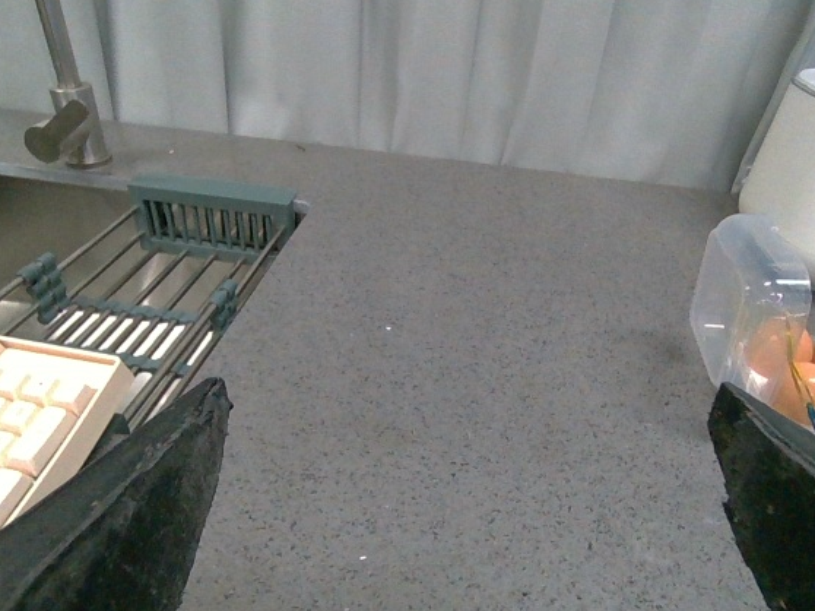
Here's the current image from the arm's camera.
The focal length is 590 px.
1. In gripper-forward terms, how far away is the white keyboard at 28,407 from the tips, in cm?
16.3 cm.
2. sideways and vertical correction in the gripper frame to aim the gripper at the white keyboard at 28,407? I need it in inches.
It's 8.6 in to the left and 5.7 in down.
